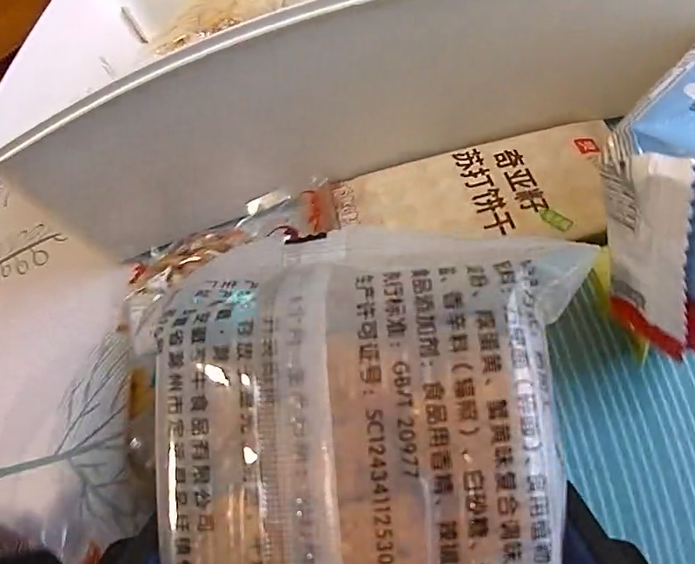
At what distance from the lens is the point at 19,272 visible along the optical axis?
0.854 feet

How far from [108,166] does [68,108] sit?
2.8 centimetres

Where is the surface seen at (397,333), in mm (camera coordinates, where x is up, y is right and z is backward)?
(-9, 9, -91)

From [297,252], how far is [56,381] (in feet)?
0.530

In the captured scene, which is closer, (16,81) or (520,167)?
(520,167)

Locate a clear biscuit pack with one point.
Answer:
(362, 468)

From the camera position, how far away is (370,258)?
10.5 centimetres

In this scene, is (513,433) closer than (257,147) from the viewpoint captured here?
Yes

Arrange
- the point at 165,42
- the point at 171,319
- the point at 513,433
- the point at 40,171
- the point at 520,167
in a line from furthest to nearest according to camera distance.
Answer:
the point at 165,42 → the point at 520,167 → the point at 40,171 → the point at 171,319 → the point at 513,433

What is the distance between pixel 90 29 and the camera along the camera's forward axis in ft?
0.969

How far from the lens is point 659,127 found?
0.105m

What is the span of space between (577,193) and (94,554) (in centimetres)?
22.1

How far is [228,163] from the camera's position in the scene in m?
0.181

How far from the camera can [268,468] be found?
0.084 m

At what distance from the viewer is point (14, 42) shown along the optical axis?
2.642 ft

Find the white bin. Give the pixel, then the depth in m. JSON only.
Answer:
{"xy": [371, 69], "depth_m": 0.157}

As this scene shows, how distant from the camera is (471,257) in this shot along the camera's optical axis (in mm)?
98

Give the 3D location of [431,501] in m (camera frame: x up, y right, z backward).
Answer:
(-0.034, 0.013, -0.078)

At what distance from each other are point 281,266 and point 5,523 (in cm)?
18.7
